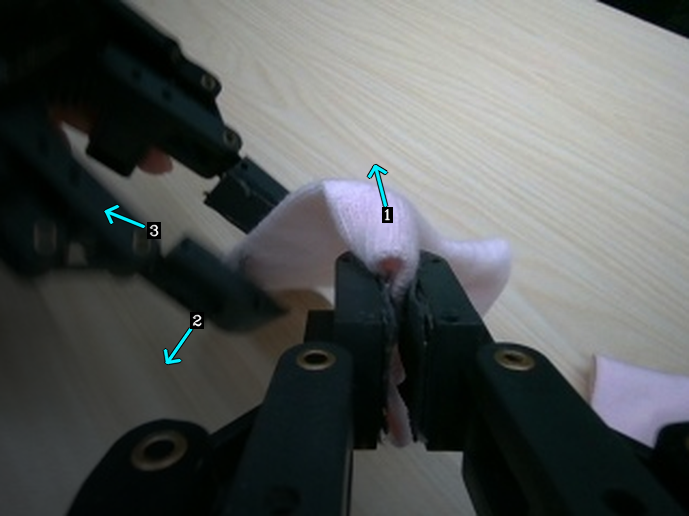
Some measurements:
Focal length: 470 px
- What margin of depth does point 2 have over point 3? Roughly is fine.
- 3 inches
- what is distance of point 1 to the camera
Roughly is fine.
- 12 inches
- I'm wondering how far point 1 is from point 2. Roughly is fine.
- 7 inches
